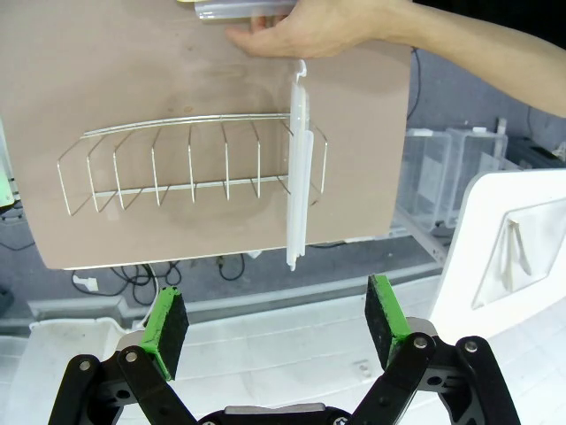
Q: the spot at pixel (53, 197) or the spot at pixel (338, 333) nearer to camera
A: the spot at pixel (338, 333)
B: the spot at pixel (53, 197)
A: B
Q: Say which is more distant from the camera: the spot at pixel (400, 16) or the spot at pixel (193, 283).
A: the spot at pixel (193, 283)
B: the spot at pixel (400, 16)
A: A
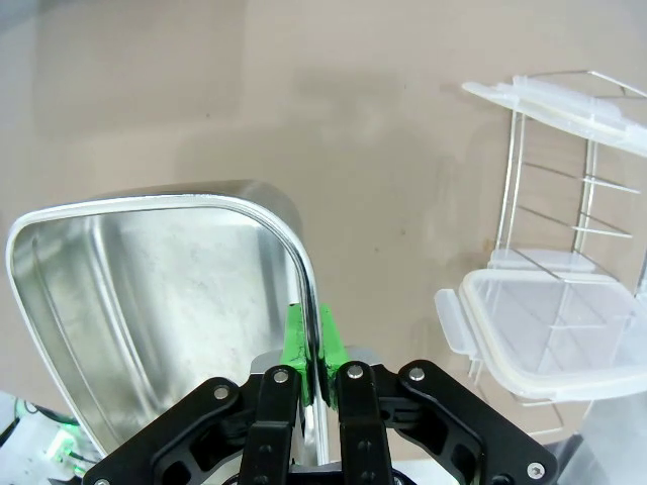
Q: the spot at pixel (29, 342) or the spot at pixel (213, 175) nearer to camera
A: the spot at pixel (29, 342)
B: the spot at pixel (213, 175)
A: B
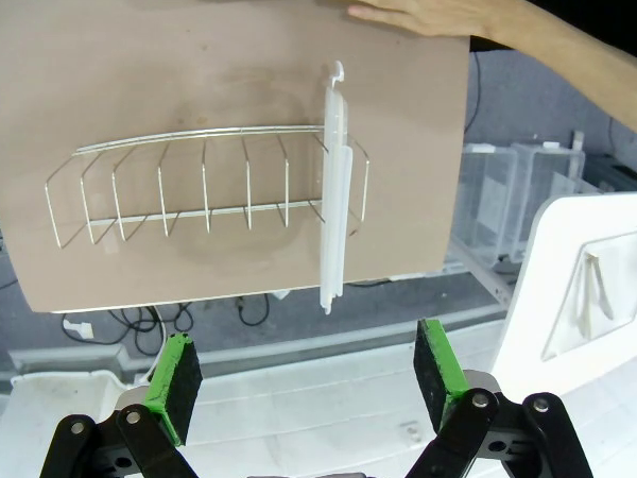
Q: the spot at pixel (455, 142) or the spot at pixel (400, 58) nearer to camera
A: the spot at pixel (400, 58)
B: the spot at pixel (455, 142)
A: A
